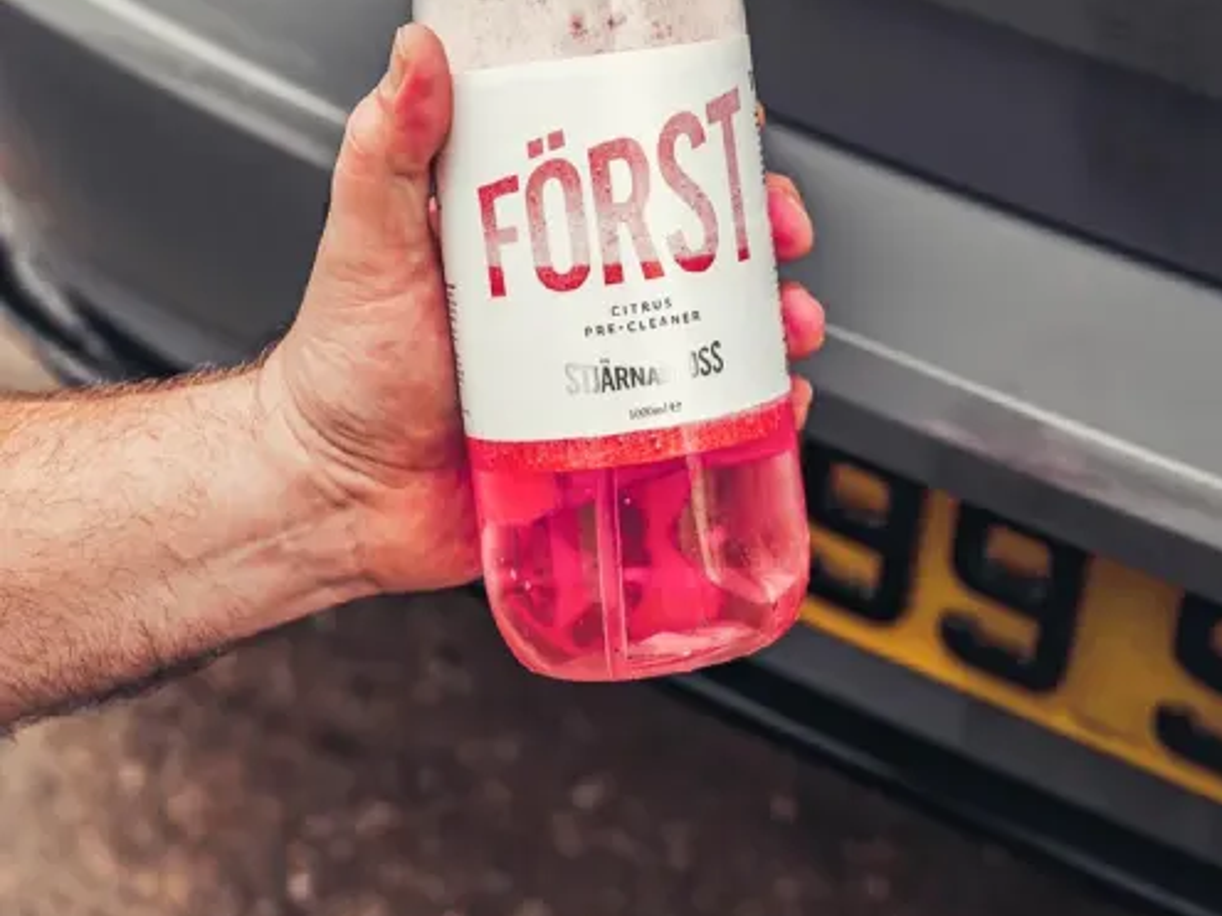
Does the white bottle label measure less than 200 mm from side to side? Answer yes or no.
Yes.

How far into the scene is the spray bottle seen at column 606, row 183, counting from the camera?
I'd estimate 859 mm.

